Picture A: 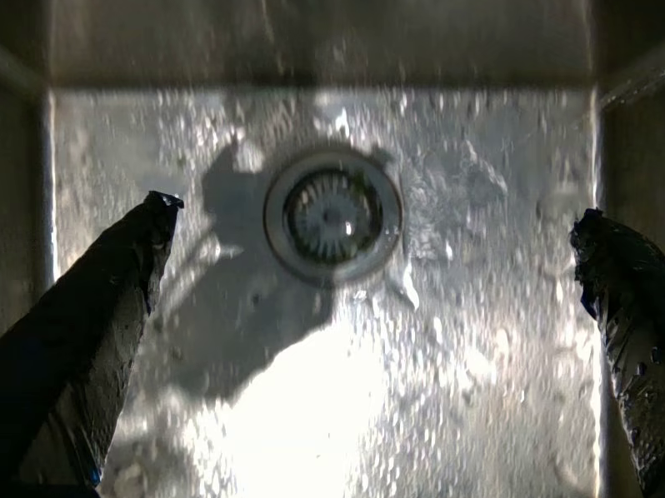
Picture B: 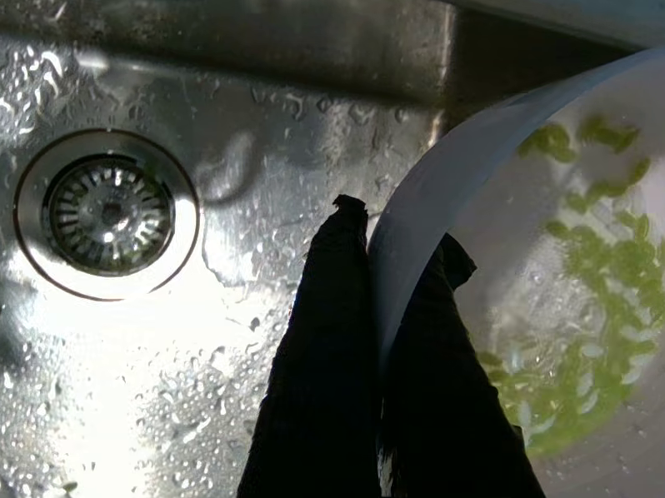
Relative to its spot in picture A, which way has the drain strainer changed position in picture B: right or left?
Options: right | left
left
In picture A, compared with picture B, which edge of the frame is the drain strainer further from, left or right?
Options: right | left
left
